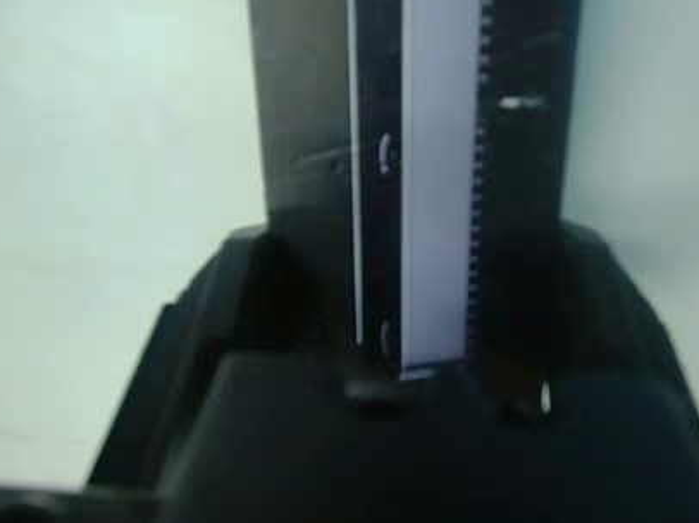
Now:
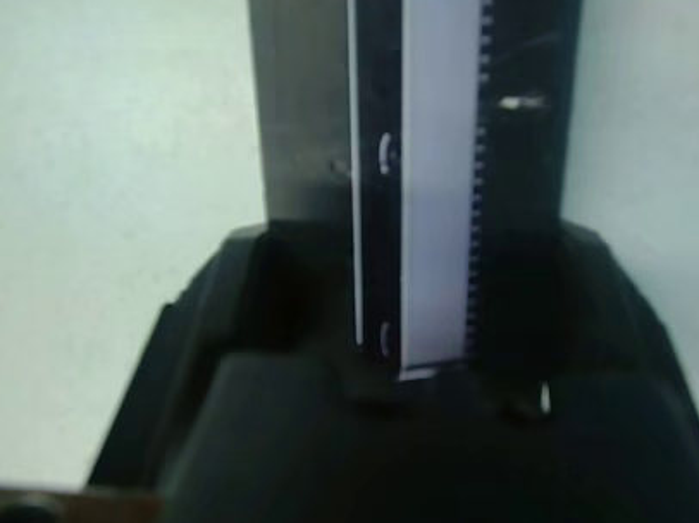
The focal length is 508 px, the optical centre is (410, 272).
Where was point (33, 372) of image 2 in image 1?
out of view
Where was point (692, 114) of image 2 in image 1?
out of view
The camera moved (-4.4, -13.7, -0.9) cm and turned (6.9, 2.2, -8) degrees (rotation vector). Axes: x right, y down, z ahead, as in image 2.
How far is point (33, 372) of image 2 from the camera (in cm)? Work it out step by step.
In image 1: out of view, so can't triangulate
Estimated depth ≈ 13.0 cm
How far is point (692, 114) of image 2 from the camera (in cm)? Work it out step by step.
In image 1: out of view, so can't triangulate
Estimated depth ≈ 12.6 cm
